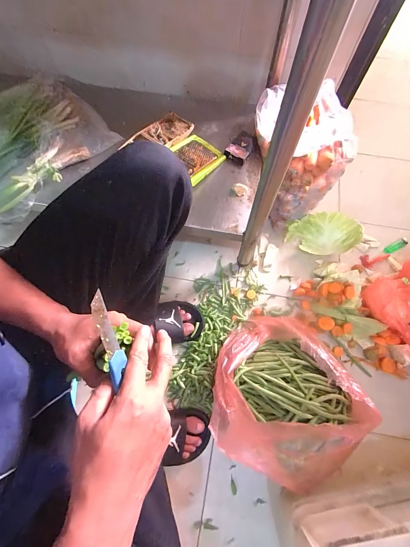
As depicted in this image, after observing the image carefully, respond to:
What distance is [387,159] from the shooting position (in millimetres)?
936

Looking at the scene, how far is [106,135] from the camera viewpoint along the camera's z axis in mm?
704

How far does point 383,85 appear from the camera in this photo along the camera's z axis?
111.1 centimetres

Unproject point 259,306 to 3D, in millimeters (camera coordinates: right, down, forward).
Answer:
(156, 95, 718)

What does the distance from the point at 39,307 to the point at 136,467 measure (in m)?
0.228

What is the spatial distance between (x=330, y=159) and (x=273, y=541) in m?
0.872

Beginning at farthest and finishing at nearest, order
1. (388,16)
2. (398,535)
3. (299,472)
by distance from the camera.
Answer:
(388,16) > (299,472) > (398,535)

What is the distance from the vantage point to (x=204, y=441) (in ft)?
1.918

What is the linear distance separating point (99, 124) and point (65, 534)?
0.853m

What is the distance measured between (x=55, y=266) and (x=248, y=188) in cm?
48.2

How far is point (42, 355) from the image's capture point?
40.1 centimetres

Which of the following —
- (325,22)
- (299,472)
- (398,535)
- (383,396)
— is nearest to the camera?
(325,22)

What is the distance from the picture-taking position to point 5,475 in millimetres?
253

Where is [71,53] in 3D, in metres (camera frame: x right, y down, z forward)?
(-0.437, -0.721, 0.822)

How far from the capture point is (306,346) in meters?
0.519

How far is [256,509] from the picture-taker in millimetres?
553

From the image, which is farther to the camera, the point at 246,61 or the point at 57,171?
the point at 246,61

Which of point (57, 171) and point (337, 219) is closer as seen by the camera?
point (57, 171)

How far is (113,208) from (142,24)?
2.374ft

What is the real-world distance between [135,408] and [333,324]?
60.8 centimetres

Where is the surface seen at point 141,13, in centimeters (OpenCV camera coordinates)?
(-17.8, -72.8, 70.2)

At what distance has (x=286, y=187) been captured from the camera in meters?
0.685

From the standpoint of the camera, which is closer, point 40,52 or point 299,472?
point 299,472
